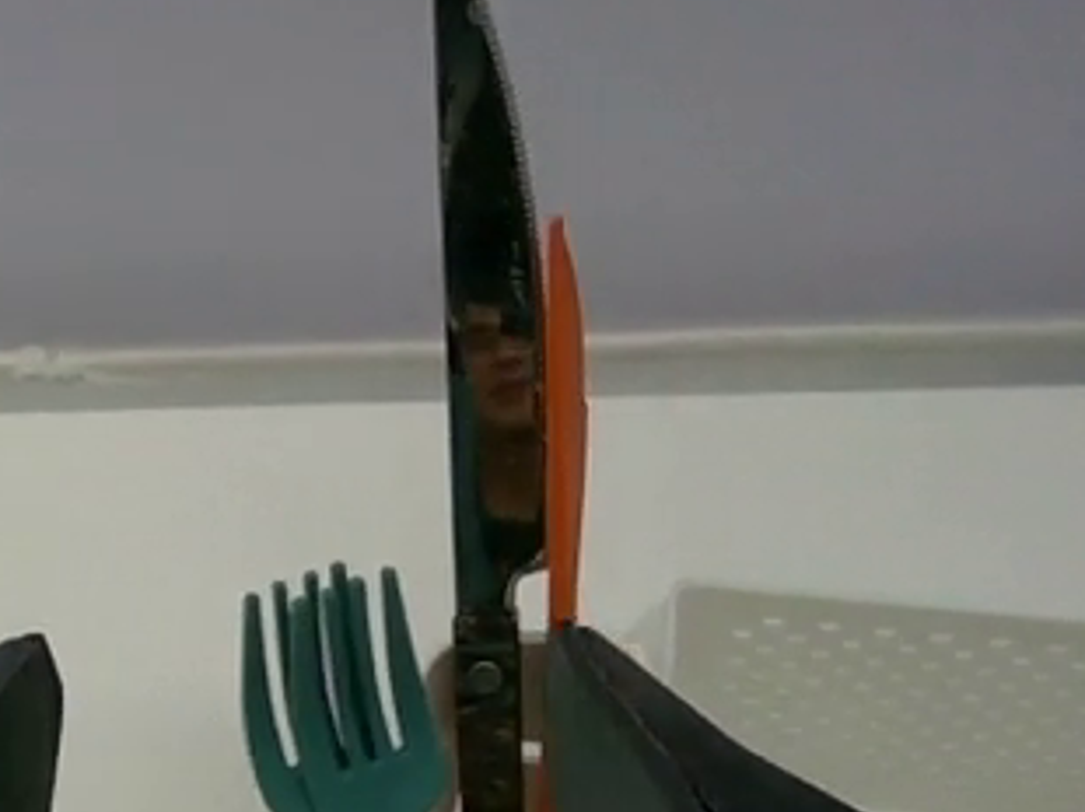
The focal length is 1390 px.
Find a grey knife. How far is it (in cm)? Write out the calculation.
Position in the image: (491, 246)
Edges: (453, 441), (541, 439)
Apparent span = √((541 - 453)² + (441 - 439)²) = 88 px
True span ≈ 1.5 cm
Depth = focal length · true span / apparent span = 1390 · 1.5 / 88 = 23.7 cm
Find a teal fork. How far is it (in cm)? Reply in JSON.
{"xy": [376, 782], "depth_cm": 22.2}
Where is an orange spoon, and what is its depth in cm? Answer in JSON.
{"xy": [568, 554], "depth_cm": 25.0}
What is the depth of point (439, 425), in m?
0.47
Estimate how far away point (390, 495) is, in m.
0.45
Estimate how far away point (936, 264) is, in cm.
46.0
